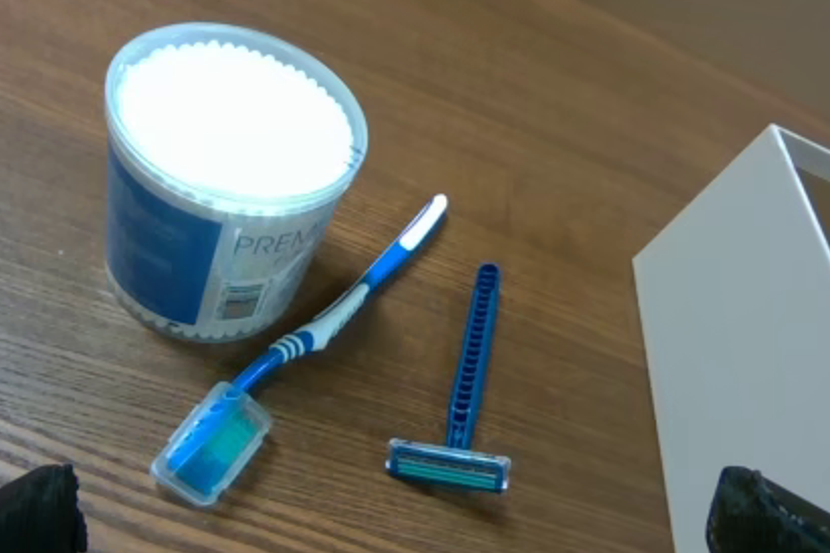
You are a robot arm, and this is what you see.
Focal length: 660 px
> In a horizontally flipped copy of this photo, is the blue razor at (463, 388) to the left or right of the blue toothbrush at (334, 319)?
left
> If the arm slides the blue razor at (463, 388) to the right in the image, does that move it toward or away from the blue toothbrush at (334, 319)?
away from
